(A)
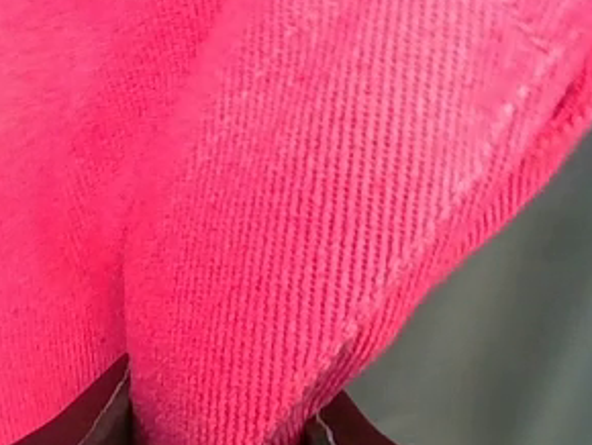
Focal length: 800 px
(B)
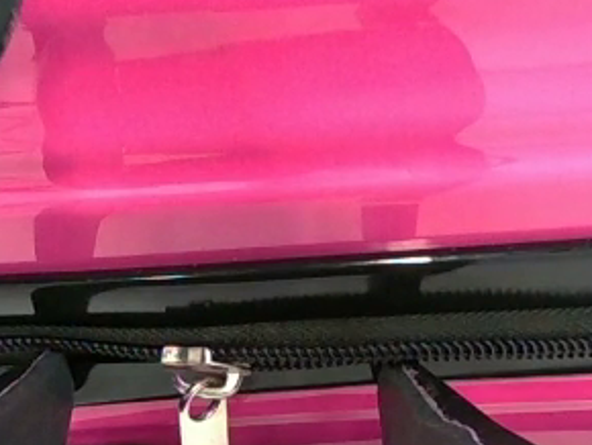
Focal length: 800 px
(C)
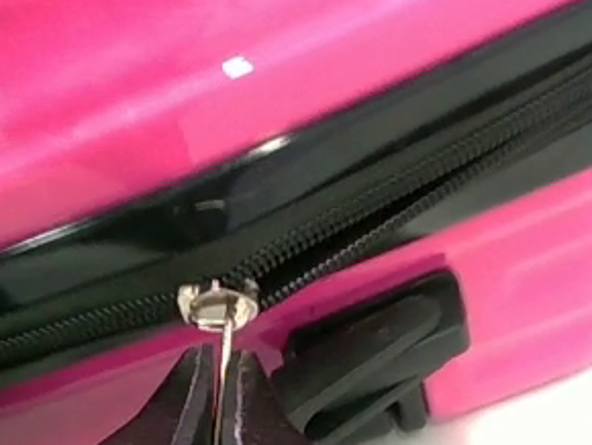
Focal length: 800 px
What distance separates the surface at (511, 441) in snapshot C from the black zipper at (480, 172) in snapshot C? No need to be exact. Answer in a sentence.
The distance of the surface at (511, 441) in snapshot C from the black zipper at (480, 172) in snapshot C is about 11 cm.

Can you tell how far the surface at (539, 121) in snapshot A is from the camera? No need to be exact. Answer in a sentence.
The surface at (539, 121) in snapshot A lies at roughly 9 cm from the camera.

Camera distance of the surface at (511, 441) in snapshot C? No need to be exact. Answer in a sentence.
Judging by eye, the surface at (511, 441) in snapshot C is 24 cm from the camera.

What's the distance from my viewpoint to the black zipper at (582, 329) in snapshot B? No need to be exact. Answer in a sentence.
The picture puts the black zipper at (582, 329) in snapshot B at a depth of 13 cm.

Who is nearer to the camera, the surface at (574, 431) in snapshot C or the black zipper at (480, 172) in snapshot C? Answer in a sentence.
Measured from the camera, the closer of the surface at (574, 431) in snapshot C and the black zipper at (480, 172) in snapshot C is the black zipper at (480, 172) in snapshot C.

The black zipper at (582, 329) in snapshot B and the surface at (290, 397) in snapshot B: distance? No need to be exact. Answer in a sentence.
The straight-line distance between the black zipper at (582, 329) in snapshot B and the surface at (290, 397) in snapshot B is 5 cm.

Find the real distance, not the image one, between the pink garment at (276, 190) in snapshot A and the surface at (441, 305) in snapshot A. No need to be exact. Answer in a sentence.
The actual distance between the pink garment at (276, 190) in snapshot A and the surface at (441, 305) in snapshot A is close to 24 cm.

